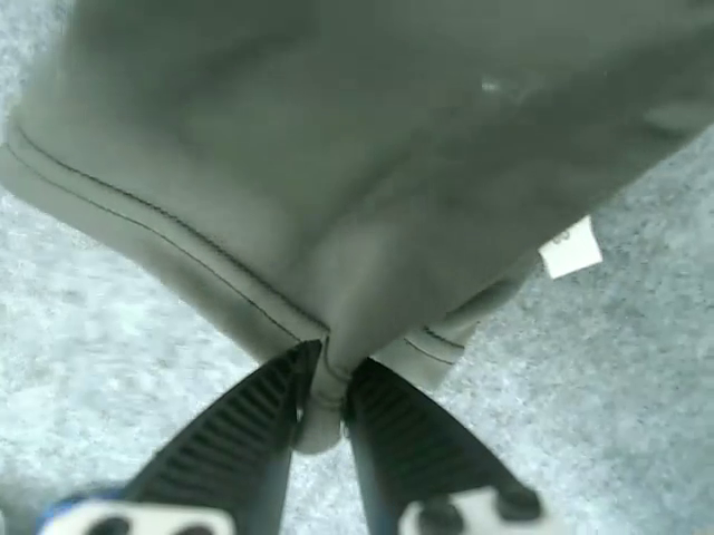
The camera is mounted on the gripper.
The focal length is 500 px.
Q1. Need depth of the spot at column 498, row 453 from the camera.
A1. roughly 20 centimeters

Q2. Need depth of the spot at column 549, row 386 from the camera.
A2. roughly 19 centimeters

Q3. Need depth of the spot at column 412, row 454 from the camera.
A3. roughly 9 centimeters

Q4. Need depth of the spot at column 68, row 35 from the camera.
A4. roughly 13 centimeters

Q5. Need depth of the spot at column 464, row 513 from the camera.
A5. roughly 7 centimeters

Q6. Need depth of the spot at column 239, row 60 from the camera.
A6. roughly 13 centimeters

